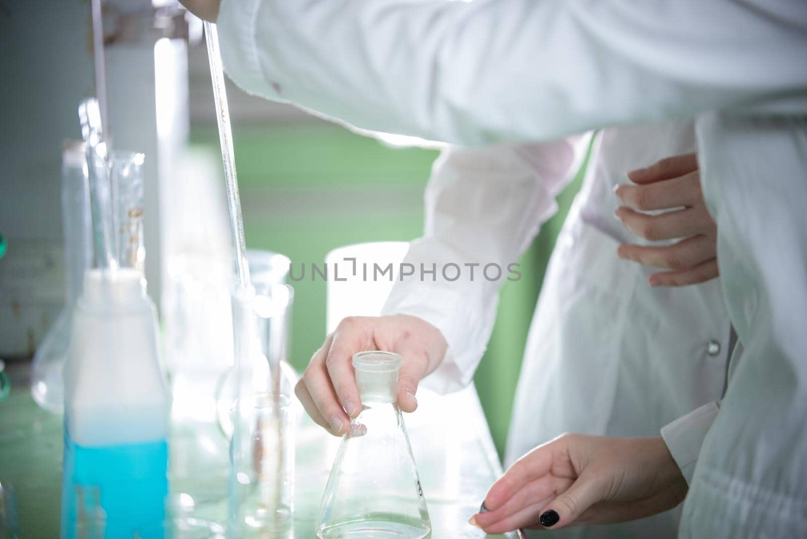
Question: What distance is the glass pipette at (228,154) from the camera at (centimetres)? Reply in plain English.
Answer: Relative to the camera, the glass pipette at (228,154) sits at a depth of 71.7 cm.

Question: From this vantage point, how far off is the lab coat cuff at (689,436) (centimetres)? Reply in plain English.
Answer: From where the picture was taken, the lab coat cuff at (689,436) is about 81.8 cm away.

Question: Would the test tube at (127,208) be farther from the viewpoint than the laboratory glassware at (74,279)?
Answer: no

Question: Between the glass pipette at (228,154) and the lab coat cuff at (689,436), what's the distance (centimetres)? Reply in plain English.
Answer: Measured in 3D, the distance from the glass pipette at (228,154) to the lab coat cuff at (689,436) is 37.7 cm.

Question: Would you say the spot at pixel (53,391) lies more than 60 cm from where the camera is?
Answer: yes

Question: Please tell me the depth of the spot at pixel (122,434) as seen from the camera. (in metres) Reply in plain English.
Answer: From the lens, the spot at pixel (122,434) is about 0.696 m away.

